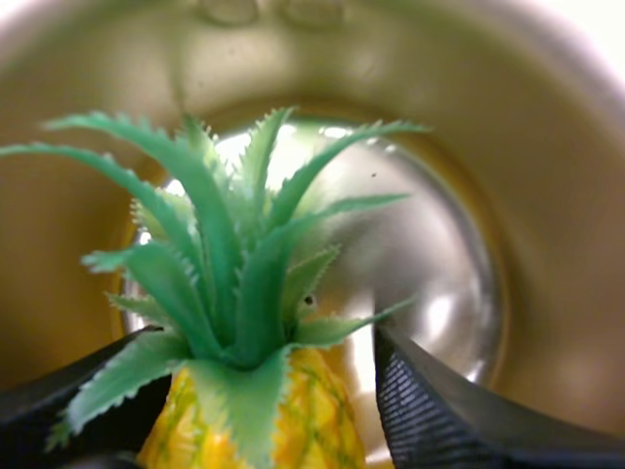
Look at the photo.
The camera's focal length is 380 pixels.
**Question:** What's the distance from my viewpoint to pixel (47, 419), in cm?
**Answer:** It's about 6.5cm away.

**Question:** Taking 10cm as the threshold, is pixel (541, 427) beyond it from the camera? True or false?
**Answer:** False.

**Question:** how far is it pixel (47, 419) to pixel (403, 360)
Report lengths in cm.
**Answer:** ~7.2cm

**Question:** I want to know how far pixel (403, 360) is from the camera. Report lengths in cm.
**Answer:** Somewhere near 9.1cm.

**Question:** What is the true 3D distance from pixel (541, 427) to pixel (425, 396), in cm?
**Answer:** Looks like 2.2cm.

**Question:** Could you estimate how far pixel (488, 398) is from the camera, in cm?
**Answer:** It's 6.9cm away.

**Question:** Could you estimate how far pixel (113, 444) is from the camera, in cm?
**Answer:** 8.2cm, roughly.

